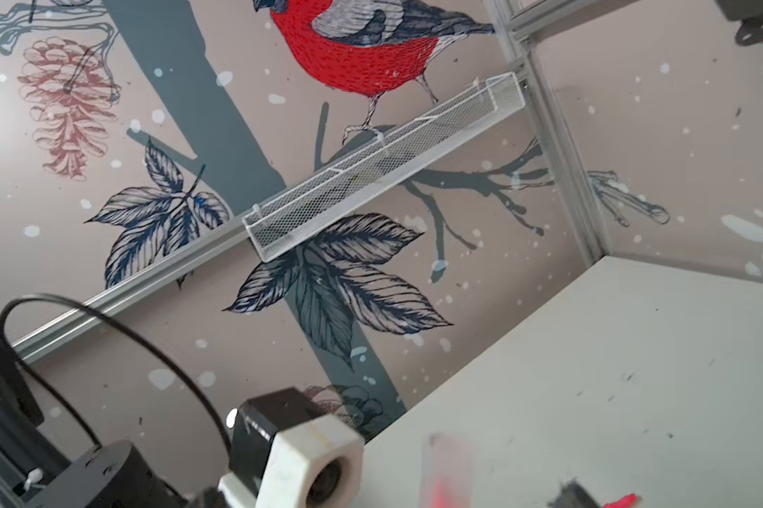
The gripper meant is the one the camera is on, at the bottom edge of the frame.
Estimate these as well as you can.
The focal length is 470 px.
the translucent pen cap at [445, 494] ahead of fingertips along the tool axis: 29 mm
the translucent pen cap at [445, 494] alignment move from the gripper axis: 17 mm to the right; 36 mm down
